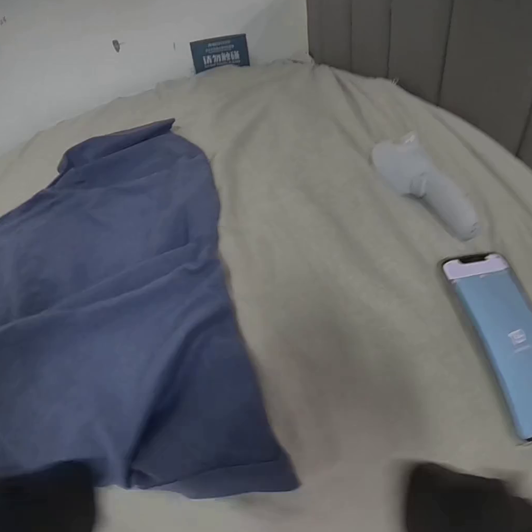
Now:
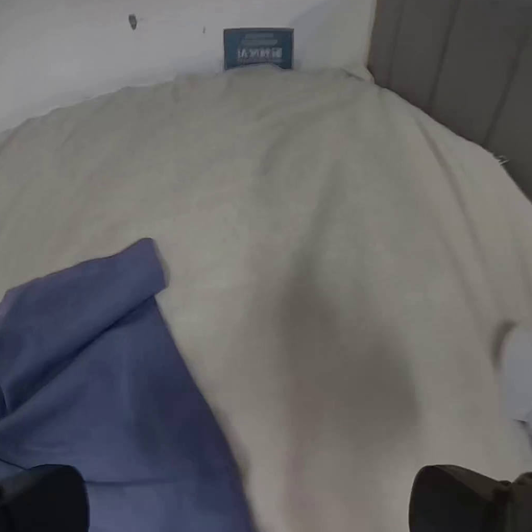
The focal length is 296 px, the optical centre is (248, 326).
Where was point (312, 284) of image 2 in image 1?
[243, 151]
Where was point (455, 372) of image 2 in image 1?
[336, 169]
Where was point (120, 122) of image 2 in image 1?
[119, 116]
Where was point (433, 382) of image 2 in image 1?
[320, 174]
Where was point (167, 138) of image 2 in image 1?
[156, 116]
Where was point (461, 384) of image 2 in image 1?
[342, 173]
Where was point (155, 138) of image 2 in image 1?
[147, 118]
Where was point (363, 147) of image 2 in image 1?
[287, 95]
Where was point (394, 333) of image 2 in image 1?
[292, 159]
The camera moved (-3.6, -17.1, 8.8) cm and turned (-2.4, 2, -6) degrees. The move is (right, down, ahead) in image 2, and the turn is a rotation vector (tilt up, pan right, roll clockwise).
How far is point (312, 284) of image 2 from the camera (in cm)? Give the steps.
In image 1: (243, 151)
Lens distortion: too large to triangulate
Depth: about 18.4 cm
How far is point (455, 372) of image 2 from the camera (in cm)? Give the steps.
In image 1: (336, 169)
Lens distortion: too large to triangulate
Depth: about 14.7 cm
